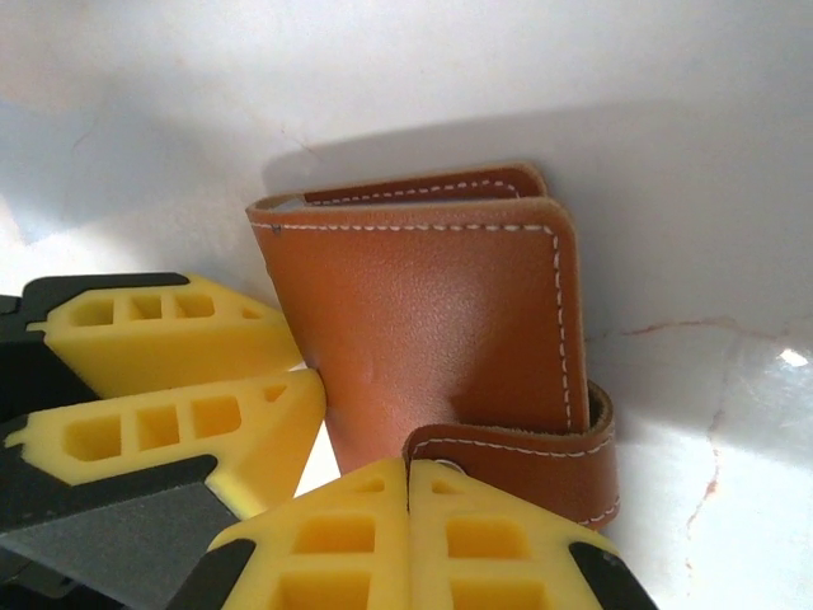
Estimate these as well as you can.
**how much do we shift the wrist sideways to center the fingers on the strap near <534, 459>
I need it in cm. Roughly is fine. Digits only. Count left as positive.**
-2

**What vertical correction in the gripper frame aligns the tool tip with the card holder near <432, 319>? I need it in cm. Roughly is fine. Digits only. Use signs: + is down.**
-3

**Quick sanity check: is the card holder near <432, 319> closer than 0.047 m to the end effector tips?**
yes

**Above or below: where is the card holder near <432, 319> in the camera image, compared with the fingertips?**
above

